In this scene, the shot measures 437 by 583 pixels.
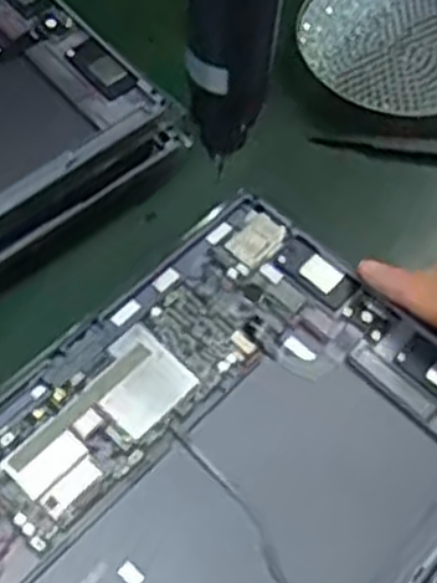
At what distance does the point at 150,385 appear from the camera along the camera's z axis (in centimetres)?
40.7

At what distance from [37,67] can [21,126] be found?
0.038 metres

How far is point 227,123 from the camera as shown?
1.264ft

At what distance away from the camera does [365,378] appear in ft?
1.386

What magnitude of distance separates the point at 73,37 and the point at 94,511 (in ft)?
0.780

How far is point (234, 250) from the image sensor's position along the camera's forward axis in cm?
44.7

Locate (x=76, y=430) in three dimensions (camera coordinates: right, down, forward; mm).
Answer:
(-59, 57, 393)

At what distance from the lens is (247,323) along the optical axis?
1.405ft

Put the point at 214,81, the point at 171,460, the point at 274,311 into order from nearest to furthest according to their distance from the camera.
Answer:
the point at 214,81 → the point at 171,460 → the point at 274,311

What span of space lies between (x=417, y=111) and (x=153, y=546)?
0.908 ft

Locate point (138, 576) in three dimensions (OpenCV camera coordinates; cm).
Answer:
(-3.1, 10.7, 37.0)

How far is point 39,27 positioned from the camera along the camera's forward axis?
476 millimetres

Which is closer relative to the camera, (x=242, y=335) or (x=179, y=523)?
(x=179, y=523)

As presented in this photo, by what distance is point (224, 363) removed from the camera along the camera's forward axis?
1.365ft

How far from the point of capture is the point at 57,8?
18.83 inches

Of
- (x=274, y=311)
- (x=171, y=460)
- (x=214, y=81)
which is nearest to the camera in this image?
(x=214, y=81)

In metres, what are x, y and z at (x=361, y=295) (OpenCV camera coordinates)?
(0.066, 0.001, 0.442)

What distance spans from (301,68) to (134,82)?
0.346 feet

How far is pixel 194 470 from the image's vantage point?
0.394 metres

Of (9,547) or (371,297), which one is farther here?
(371,297)

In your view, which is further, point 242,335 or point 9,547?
point 242,335

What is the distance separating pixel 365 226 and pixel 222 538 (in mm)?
212

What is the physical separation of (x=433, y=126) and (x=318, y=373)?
0.172 meters
